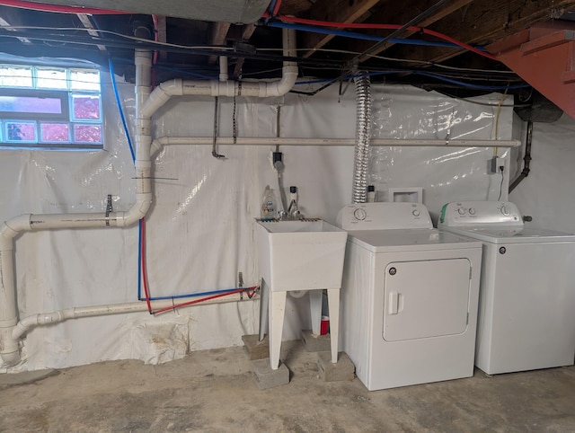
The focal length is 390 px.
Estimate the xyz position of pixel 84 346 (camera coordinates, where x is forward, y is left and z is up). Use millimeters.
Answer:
(2641, 1366, -876)

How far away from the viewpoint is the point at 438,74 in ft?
9.00

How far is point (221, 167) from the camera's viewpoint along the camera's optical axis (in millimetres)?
2771

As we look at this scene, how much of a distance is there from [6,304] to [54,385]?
1.94 ft

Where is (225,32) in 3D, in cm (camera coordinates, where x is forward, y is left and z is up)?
(204, 32, 96)

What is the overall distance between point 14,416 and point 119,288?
874mm

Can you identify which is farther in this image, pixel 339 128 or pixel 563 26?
pixel 339 128

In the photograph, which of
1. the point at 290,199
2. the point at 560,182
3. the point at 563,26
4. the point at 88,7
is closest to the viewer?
the point at 88,7

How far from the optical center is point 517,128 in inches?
139

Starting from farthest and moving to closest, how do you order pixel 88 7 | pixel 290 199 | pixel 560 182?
pixel 560 182 > pixel 290 199 > pixel 88 7

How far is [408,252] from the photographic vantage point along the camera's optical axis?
88.3 inches

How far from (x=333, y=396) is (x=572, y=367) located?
1685 millimetres

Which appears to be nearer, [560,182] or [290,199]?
[290,199]

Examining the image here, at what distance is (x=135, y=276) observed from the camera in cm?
269

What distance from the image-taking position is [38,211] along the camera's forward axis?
2.51 m

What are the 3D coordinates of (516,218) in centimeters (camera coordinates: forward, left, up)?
(298, -174, -2)

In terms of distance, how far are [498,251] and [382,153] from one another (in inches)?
44.9

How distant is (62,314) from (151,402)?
2.85 ft

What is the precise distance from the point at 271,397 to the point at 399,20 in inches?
88.7

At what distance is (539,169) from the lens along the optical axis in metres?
3.63

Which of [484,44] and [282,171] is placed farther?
[282,171]

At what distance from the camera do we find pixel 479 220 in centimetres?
293

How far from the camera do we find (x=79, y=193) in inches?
101
